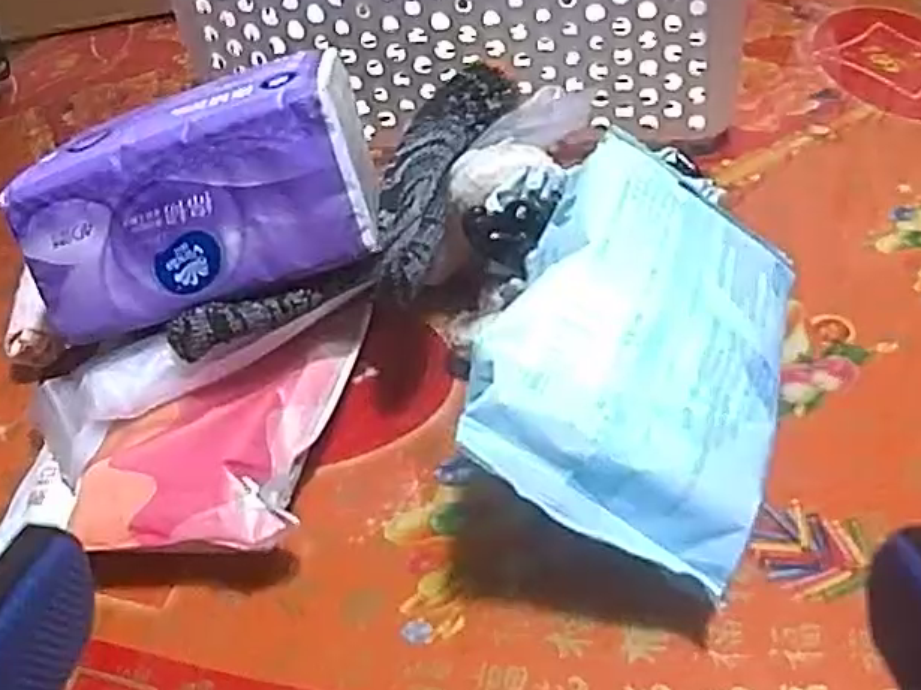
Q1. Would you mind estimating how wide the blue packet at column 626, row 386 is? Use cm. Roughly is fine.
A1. 9 centimetres.

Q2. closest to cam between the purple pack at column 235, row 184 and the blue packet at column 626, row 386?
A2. The blue packet.

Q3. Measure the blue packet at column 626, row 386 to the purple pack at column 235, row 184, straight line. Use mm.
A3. 147 millimetres.

